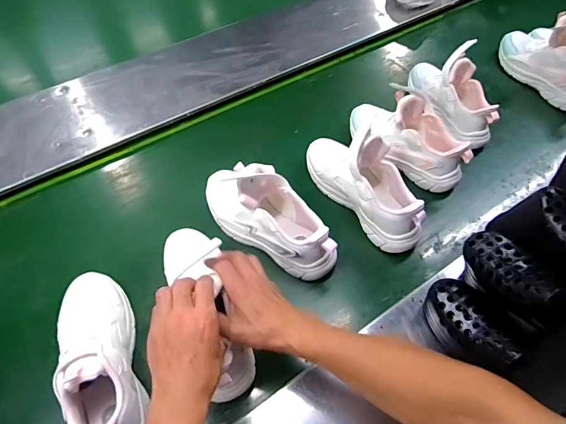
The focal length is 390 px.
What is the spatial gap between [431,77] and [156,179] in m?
0.634

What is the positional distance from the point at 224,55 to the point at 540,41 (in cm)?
77.7

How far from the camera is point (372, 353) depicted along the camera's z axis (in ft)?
1.378

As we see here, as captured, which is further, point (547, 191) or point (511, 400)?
point (547, 191)

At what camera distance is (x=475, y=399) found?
0.356 meters

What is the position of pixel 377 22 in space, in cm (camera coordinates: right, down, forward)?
(26.8, -53.6, 110.0)

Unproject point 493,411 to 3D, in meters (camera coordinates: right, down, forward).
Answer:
(0.189, 0.179, 0.345)

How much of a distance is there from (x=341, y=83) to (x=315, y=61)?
0.430 feet

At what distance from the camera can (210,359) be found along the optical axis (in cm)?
41.9

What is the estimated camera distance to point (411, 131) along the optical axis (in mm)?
720

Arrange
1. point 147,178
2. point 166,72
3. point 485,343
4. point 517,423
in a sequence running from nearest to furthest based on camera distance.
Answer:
point 517,423
point 485,343
point 147,178
point 166,72

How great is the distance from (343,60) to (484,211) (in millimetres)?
528

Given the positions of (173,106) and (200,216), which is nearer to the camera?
(200,216)

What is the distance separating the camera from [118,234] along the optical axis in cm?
73.6

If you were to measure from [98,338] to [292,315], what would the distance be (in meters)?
0.256

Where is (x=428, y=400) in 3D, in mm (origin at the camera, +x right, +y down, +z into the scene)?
(141, 183, 376)

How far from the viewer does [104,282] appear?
2.012 ft

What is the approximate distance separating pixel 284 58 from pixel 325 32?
16.9 centimetres

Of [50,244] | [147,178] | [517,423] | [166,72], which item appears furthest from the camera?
[166,72]

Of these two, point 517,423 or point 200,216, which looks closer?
point 517,423

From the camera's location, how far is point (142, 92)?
87.1cm

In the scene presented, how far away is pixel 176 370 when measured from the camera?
406 mm

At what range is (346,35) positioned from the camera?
103.9 centimetres
